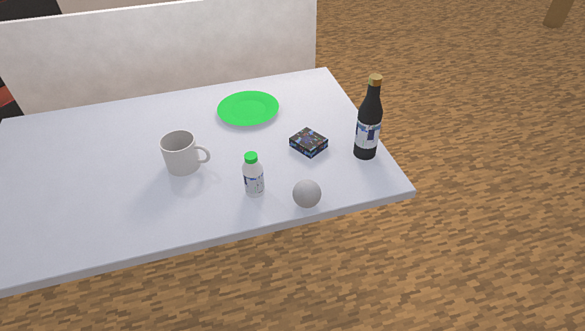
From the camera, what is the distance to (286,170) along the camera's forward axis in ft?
3.118

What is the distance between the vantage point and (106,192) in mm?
906

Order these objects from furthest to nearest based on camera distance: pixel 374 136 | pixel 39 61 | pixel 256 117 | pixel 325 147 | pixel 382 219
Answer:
pixel 382 219 > pixel 39 61 > pixel 256 117 > pixel 325 147 > pixel 374 136

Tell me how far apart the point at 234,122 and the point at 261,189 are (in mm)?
297

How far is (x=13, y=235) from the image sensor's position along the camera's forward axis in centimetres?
81.7

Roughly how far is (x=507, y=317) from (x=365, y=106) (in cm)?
112.9

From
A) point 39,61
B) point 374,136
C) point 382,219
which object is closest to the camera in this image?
point 374,136

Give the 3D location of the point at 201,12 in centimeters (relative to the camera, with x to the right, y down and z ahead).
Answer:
(-30.8, -52.1, 124.8)

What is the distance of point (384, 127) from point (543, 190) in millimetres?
910

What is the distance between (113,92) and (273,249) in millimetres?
924

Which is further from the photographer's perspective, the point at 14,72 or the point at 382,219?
the point at 382,219

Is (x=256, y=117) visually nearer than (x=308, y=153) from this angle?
No

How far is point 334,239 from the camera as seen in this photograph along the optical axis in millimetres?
1709

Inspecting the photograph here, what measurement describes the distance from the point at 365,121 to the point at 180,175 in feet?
1.589

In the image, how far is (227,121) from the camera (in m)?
1.091

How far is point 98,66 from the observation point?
1.271 metres

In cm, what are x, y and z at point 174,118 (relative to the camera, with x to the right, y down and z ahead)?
(-36.1, -14.3, 112.7)

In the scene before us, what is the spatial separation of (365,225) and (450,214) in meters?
0.427

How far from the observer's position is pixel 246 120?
1.107 m

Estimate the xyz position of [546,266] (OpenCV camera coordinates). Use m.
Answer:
(1.096, 0.436, 1.585)

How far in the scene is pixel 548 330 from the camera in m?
1.388

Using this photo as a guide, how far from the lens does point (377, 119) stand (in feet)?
2.906
